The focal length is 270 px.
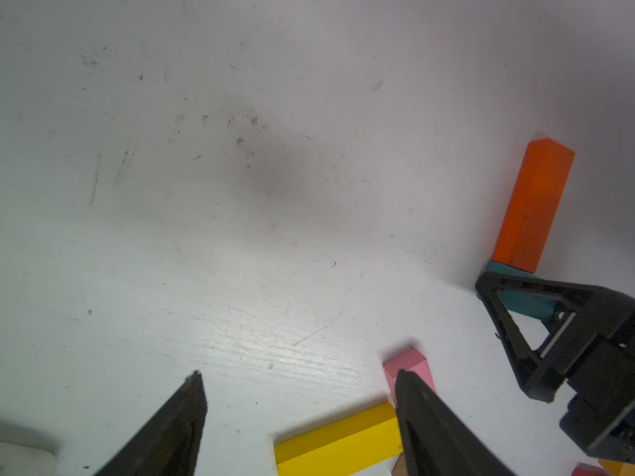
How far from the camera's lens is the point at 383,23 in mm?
166

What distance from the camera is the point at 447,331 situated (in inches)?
8.30

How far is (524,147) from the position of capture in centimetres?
20.5

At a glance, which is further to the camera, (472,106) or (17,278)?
(472,106)

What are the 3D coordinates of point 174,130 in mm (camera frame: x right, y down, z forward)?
(-80, -56, 145)

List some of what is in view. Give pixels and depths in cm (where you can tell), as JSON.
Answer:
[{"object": "pink block", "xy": [409, 365]}, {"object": "long yellow block", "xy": [336, 441], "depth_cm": 18.6}]

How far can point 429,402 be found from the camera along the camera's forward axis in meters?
0.08

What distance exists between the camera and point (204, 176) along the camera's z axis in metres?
0.15

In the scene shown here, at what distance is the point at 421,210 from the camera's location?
19.0 centimetres

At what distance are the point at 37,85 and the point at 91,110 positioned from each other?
0.97 inches

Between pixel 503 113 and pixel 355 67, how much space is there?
11.6cm

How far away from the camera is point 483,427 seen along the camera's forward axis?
0.772 ft

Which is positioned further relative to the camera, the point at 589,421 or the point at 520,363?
the point at 520,363

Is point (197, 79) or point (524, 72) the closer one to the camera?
point (197, 79)

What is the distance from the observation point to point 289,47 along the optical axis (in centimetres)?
15.4

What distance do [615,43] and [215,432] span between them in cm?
40.0

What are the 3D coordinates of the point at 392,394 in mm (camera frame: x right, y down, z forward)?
(55, 110, 204)

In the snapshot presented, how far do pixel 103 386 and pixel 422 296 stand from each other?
0.21 metres
